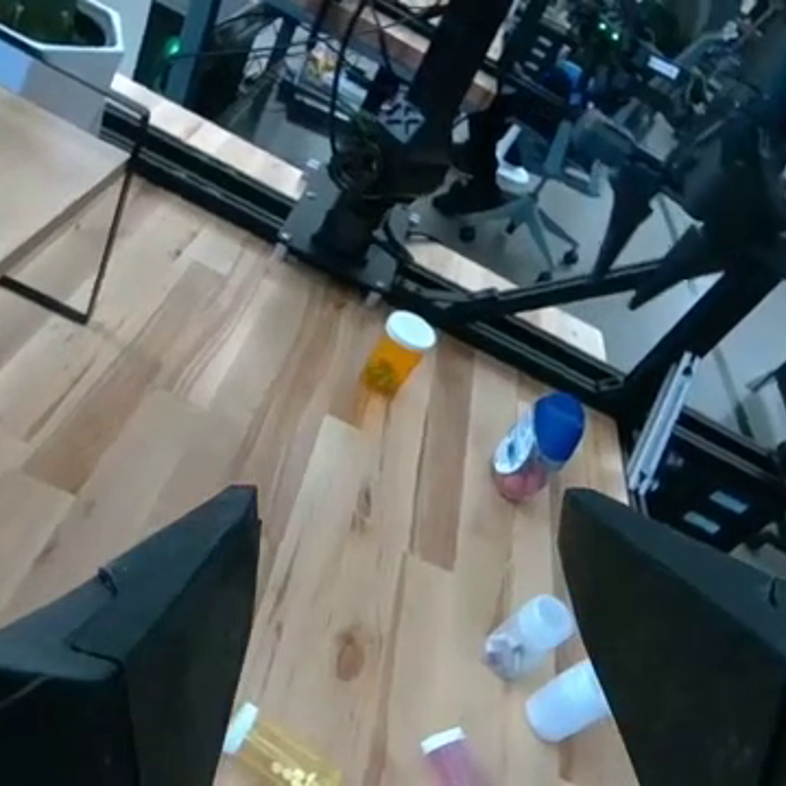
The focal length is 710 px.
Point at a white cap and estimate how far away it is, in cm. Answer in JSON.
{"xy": [407, 328], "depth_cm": 61.7}
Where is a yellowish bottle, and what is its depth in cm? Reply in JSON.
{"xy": [276, 745], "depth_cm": 39.1}
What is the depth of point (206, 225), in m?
0.71
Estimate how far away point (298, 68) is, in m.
2.69
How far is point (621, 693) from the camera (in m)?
0.09
